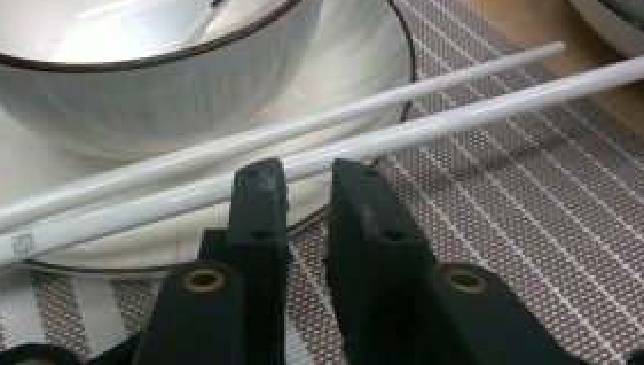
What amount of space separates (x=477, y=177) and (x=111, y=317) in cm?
13.3

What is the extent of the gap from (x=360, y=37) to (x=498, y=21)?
3.25 inches

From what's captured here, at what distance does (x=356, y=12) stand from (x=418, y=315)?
160mm

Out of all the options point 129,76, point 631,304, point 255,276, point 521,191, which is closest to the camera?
point 255,276

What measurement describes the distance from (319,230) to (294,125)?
3.9 centimetres

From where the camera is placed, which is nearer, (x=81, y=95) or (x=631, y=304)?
(x=81, y=95)

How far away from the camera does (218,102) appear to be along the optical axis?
12.5 centimetres

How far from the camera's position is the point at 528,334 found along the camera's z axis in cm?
6.2

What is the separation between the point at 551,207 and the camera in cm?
18.0

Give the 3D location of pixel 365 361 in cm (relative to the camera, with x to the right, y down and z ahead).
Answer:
(0.7, 2.8, 8.0)

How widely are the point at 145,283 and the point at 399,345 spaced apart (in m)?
0.10

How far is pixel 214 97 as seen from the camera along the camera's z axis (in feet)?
0.40

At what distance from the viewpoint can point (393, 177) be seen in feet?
0.60

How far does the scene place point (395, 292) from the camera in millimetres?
76

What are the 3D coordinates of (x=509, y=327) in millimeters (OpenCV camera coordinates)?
(22, 18, 63)

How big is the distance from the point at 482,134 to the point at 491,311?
0.14 m

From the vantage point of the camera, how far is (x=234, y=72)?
0.12 meters

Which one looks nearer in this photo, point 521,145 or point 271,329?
point 271,329

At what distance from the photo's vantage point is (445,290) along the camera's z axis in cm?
7.0

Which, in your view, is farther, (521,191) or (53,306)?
(521,191)

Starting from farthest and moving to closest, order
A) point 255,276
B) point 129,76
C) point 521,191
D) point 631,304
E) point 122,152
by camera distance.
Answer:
point 521,191
point 631,304
point 122,152
point 129,76
point 255,276

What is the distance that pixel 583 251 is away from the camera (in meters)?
0.17

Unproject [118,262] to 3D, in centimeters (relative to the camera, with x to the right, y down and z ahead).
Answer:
(-5.3, 2.1, 12.3)
